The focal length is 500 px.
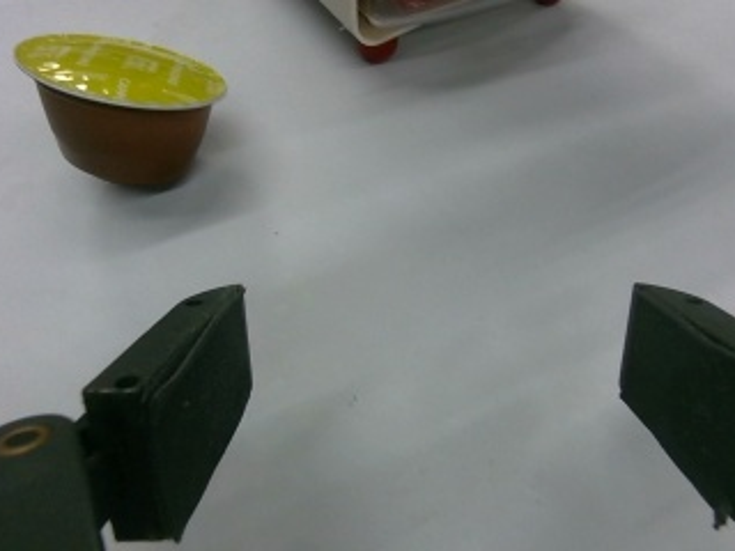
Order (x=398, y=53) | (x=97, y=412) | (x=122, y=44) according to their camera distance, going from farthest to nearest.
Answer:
1. (x=398, y=53)
2. (x=122, y=44)
3. (x=97, y=412)

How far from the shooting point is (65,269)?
5.87 inches

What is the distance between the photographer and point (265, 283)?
0.475 feet

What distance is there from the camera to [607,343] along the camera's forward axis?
0.131 metres

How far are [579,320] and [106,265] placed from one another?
137mm

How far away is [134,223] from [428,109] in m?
0.110

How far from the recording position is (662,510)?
0.107 m

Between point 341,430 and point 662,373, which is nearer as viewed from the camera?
point 662,373

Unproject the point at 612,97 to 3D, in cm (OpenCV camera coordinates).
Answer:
(9.7, -7.0, 19.1)

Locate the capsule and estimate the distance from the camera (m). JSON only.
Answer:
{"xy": [122, 109], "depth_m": 0.133}

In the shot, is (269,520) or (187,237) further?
(187,237)

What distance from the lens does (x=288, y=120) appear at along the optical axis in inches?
7.32

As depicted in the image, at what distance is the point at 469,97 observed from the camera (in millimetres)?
192

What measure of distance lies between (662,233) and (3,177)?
0.706ft

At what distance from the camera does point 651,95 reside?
0.628ft

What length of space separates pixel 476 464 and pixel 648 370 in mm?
47

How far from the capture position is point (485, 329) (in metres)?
0.134

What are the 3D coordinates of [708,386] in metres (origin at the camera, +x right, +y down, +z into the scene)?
(0.051, 0.017, 0.070)
